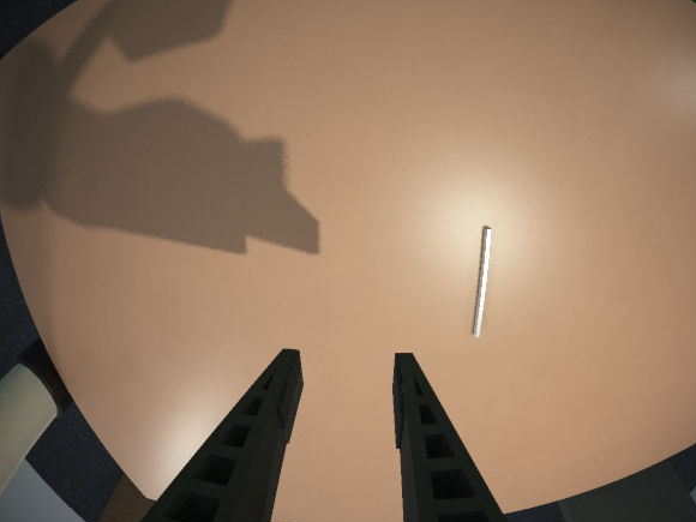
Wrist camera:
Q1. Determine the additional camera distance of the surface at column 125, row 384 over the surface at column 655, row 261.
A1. About 72 mm

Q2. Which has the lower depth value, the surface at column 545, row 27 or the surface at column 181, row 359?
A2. The surface at column 545, row 27

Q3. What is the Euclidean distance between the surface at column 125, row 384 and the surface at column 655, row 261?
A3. About 461 mm

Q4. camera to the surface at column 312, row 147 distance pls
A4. About 169 mm

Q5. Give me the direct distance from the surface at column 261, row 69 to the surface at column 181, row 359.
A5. About 208 mm

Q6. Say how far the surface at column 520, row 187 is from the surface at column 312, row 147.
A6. About 118 mm

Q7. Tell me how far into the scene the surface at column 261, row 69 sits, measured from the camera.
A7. About 155 mm

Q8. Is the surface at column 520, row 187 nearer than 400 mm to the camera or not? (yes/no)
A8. Yes

